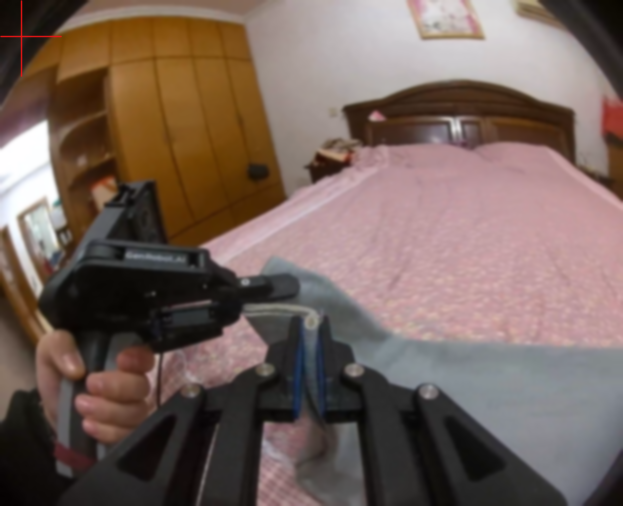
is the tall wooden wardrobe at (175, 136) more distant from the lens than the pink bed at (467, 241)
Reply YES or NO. YES
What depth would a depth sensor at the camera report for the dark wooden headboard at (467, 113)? Around 1380 mm
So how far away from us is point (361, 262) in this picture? Around 371 mm
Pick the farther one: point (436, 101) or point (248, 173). Point (248, 173)
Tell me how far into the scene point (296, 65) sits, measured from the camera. Around 1858 mm
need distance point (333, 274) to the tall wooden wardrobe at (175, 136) Around 1878 mm
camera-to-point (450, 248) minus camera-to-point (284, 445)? Around 201 mm
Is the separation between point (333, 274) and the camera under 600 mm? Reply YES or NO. YES
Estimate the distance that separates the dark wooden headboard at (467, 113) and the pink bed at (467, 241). Around 1859 mm
